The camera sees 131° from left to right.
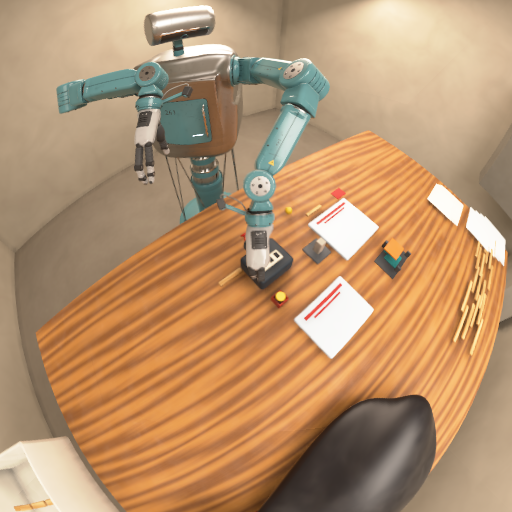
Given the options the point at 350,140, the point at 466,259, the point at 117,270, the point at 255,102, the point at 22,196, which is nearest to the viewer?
the point at 117,270

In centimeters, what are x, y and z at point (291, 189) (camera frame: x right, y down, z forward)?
(13.6, -25.5, 82.6)

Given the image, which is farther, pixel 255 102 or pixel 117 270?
pixel 255 102

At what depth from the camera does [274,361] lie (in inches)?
20.49

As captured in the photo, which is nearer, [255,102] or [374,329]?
[374,329]

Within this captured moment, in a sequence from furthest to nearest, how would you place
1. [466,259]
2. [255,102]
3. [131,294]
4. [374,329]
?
[255,102], [466,259], [131,294], [374,329]

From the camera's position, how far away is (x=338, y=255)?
68.2 cm

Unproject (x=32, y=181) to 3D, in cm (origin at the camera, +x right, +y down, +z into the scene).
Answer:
(-216.4, -72.1, 130.6)

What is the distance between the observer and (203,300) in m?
0.60

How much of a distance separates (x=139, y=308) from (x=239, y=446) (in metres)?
0.46

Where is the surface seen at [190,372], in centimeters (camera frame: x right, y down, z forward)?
(-16.6, 29.5, 49.8)

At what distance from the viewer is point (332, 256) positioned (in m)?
0.68

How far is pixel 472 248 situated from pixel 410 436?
0.93 m

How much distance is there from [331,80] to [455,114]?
141.4 cm

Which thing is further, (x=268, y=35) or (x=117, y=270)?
(x=268, y=35)

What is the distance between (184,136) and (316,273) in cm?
68.5

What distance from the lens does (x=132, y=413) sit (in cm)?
42.4

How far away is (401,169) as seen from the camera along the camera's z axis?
964 mm

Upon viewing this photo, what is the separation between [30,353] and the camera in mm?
1032

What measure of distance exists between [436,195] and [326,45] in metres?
2.14

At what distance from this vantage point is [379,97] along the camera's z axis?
1639mm

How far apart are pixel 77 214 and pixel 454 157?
3736mm

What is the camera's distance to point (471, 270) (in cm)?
66.0
